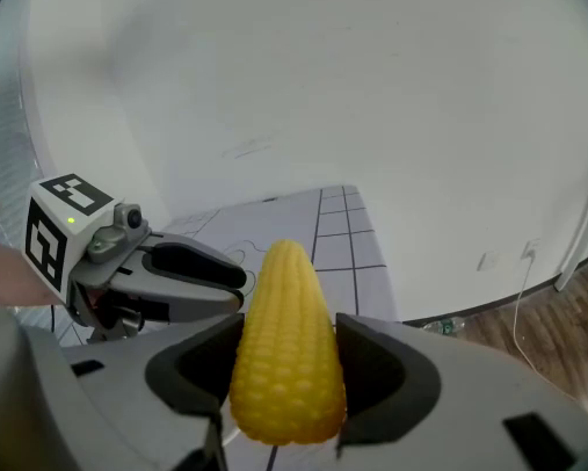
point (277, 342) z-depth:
6.8 cm
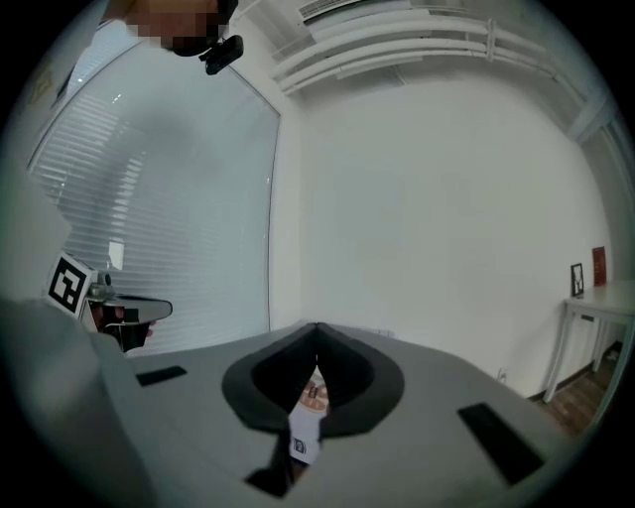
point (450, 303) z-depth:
58.9 cm
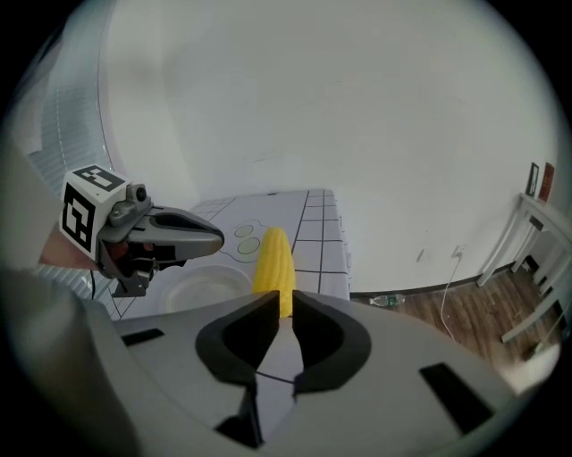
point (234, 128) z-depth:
37.7 cm
